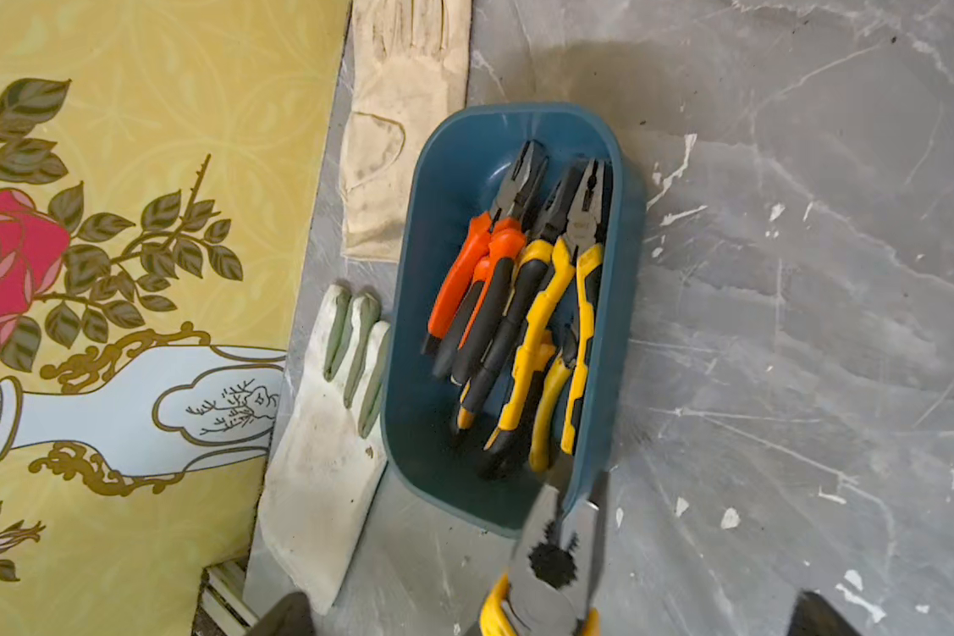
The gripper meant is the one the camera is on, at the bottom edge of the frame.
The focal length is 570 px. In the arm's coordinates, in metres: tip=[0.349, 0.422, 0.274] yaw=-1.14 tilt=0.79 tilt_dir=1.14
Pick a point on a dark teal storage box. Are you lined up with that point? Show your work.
Dark teal storage box: at (473, 145)
Where the gripper would land if lowered straight down: (804, 448)
Gap right in the image: about -0.186 m
Gap up in the image: about 0.176 m
Image right, in the arm's axes = (cos(yaw), sin(yaw)) = (cos(-1.14), sin(-1.14)) = (0.418, -0.909)
Image up, in the arm's axes = (-sin(yaw), cos(yaw)) = (0.909, 0.418)
Move = gap right * image right + gap up * image up = -0.186 * (0.418, -0.909) + 0.176 * (0.909, 0.418) = (0.082, 0.243) m
New position = tip + move = (0.349, 0.422) + (0.082, 0.243) = (0.431, 0.665) m
Distance to move = sqrt(0.082^2 + 0.243^2) = 0.256 m
Lined up (within 0.02 m)? 0.256 >= 0.02, so no
